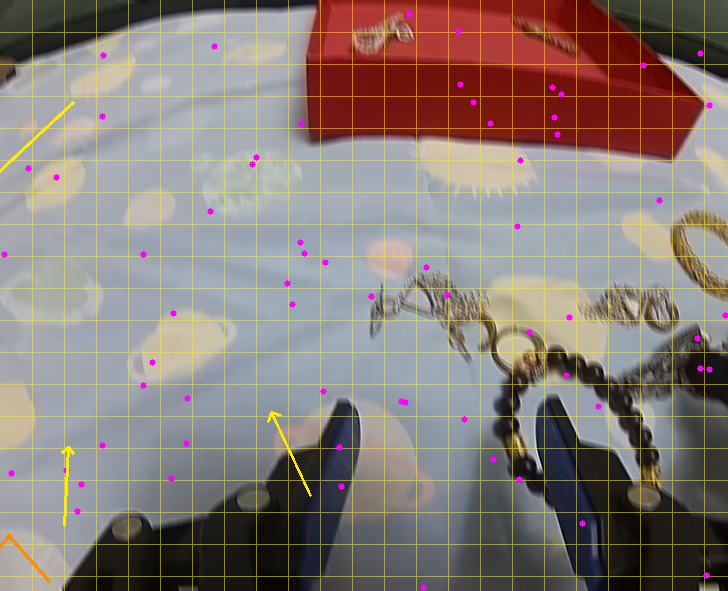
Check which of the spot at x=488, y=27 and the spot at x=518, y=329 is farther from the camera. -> the spot at x=488, y=27
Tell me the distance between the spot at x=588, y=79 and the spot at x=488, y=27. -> 19.7 centimeters
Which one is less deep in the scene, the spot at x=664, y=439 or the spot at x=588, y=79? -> the spot at x=664, y=439
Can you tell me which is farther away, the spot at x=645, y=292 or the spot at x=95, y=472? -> the spot at x=645, y=292
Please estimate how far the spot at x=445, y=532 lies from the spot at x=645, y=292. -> 13.7 centimeters
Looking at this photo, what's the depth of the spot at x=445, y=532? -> 12.4 centimeters
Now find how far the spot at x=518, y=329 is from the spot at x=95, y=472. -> 17.1 centimeters
